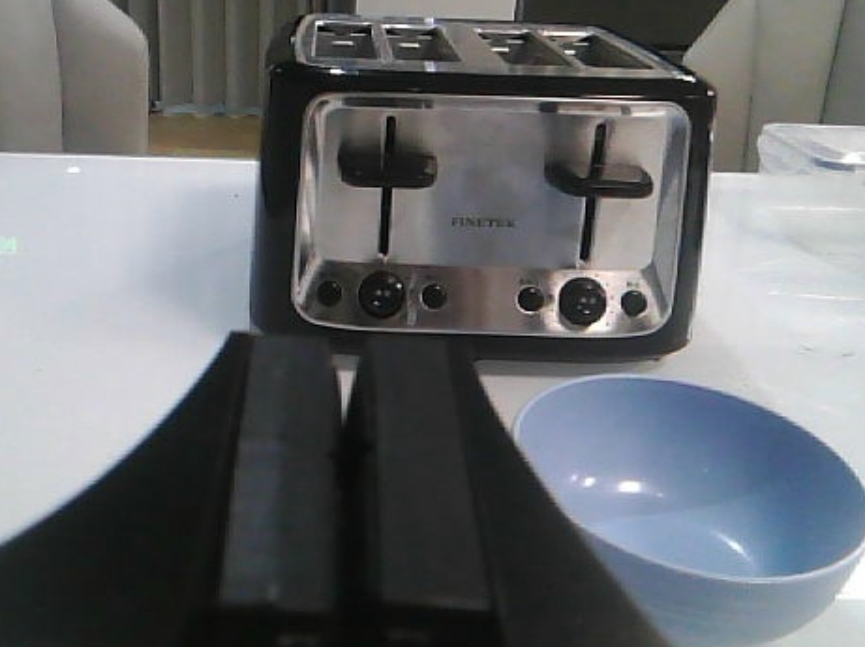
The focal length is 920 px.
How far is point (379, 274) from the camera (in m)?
0.523
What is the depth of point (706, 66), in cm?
166.5
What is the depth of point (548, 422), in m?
0.410
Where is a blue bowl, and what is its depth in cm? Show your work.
Pixel: (691, 503)
Opposite edges: (611, 375), (813, 617)
Span in the image = sqrt((813 - 611)^2 + (617 - 375)^2) = 315 px
True span: about 13.1 cm
Depth = focal length * true span / span in the image = 920 * 13.1 / 315 = 38.3 cm
